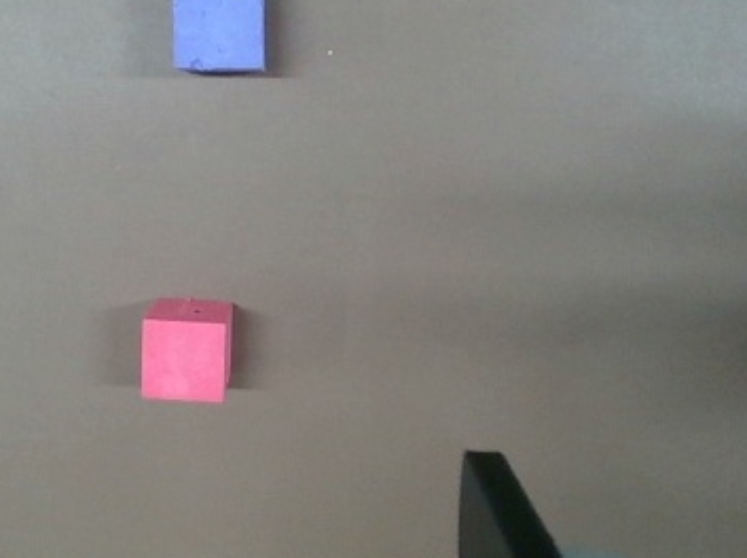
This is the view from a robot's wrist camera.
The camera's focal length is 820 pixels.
Question: If you slide a sheet of paper down over the printed photo from its top edge, which of the purple-blue cube at (219, 15) or the red-pink cube at (187, 332) gets hidden first?
Answer: The purple-blue cube.

Question: When listing objects in order starting from the image's right edge, does the red-pink cube at (187, 332) come after or before the gripper?
Answer: After.

Question: Which side of the red-pink cube at (187, 332) is its far side from the gripper, left or right, as the camera sees it?
Answer: Left.

